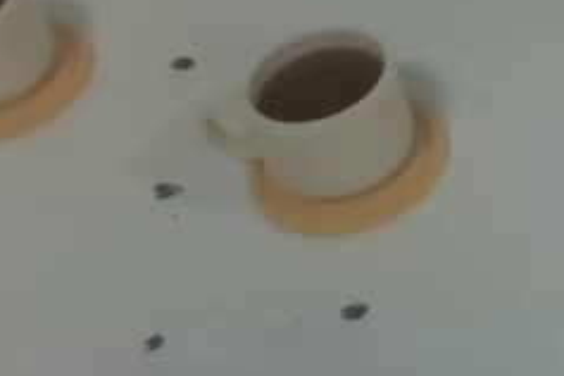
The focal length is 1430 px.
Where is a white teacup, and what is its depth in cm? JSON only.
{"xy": [324, 108], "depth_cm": 51.1}
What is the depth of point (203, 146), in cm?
55.0
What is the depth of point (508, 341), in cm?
45.7
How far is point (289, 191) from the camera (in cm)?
50.9
